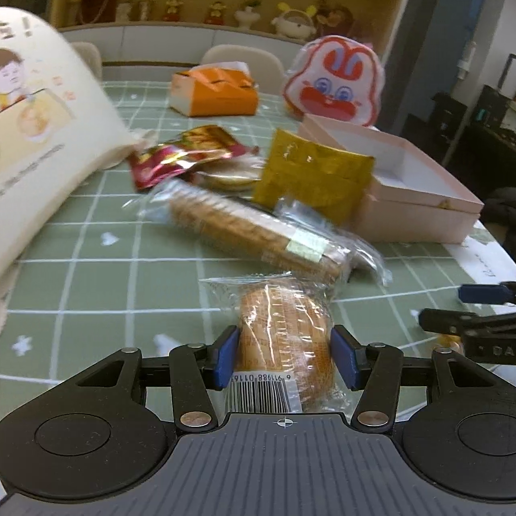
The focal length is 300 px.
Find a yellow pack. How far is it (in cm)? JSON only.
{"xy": [311, 175], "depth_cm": 26.3}
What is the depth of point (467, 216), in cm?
33.4
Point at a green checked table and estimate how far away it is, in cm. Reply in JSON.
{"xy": [122, 283], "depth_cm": 18.8}
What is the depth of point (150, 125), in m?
0.408
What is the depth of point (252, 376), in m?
0.116
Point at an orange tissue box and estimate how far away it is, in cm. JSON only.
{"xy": [215, 94], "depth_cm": 46.0}
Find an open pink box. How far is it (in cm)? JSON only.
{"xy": [412, 203], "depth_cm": 28.5}
